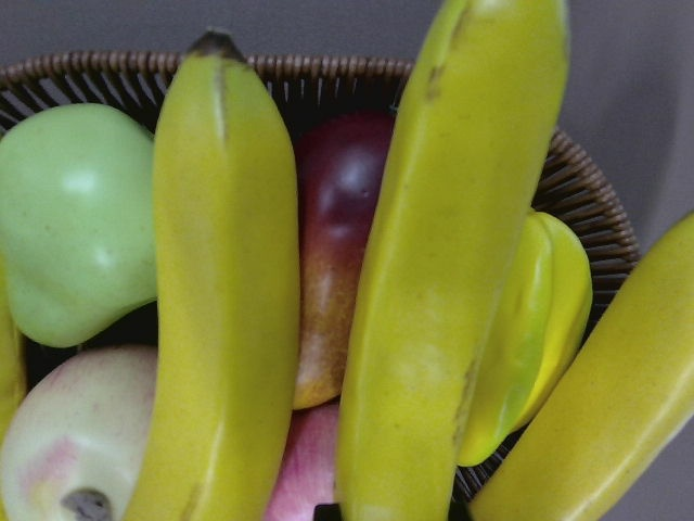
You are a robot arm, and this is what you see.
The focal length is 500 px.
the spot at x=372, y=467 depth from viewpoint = 12.3 centimetres
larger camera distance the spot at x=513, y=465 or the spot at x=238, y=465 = the spot at x=513, y=465
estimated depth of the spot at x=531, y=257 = 15.7 centimetres
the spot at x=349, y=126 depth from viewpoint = 16.8 centimetres
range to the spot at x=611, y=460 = 16.7 centimetres
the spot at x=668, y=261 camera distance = 14.7 centimetres
